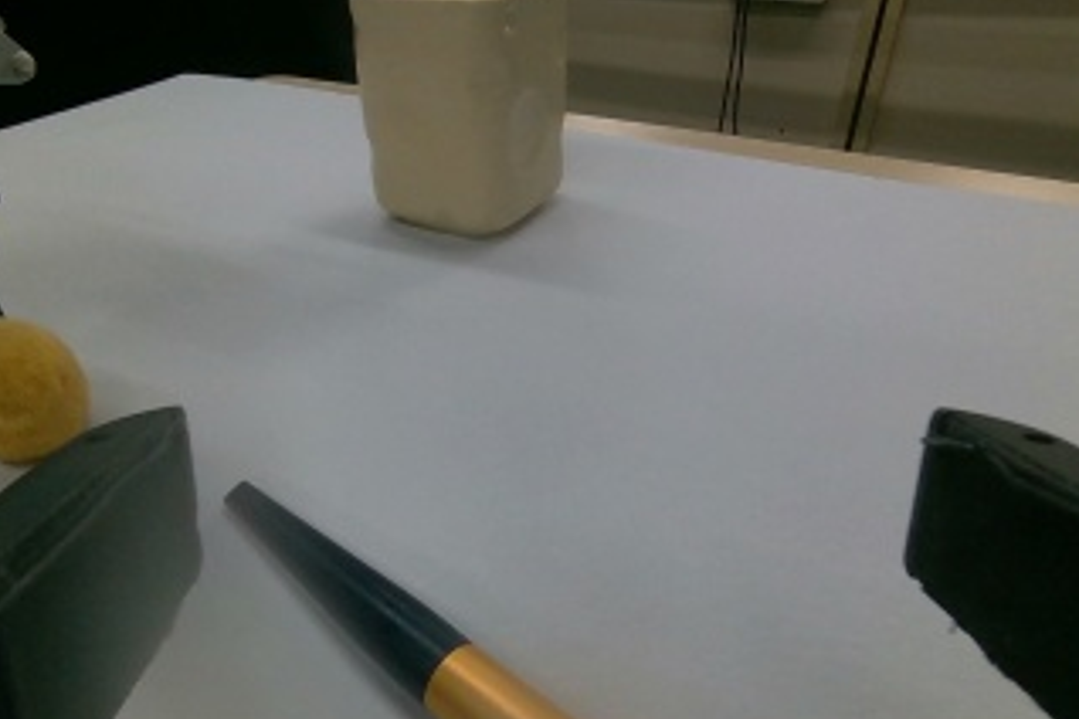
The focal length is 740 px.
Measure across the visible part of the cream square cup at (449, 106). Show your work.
Real size ≈ 9.6 cm
Edges: (364, 106), (564, 106)
Size in pixels = 564 - 364 = 200 px
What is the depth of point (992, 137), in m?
1.28
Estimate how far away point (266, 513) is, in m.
0.21
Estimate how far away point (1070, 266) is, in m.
0.31
